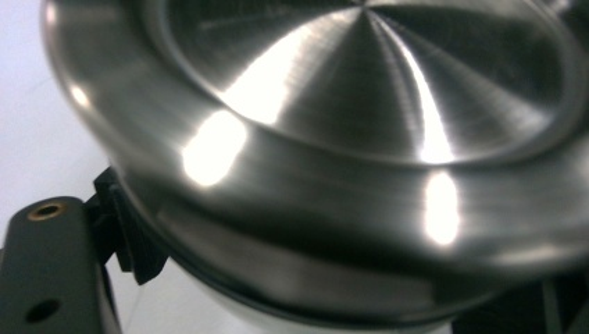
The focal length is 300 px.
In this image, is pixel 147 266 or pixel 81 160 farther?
pixel 81 160

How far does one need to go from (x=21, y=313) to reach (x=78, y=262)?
0.010 m

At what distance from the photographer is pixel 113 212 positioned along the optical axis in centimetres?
7.4

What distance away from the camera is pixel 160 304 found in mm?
186

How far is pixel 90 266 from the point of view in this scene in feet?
0.178

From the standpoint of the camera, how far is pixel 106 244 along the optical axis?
2.78 inches

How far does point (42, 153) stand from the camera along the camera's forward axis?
0.240 meters

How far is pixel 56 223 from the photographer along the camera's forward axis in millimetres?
63

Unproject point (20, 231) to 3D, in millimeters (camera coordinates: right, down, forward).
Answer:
(-55, 13, 60)

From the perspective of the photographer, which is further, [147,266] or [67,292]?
[147,266]

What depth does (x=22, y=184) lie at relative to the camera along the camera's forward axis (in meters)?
0.223

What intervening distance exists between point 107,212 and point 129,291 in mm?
145

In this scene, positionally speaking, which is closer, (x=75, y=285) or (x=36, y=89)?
(x=75, y=285)

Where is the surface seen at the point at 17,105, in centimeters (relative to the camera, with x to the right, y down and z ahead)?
(-24.7, -5.5, 26.7)

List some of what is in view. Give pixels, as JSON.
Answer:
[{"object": "lid", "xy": [361, 105]}]

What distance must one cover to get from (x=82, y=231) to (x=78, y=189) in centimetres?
20.3

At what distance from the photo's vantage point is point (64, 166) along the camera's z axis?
23.6 cm

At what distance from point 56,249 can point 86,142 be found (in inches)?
9.30
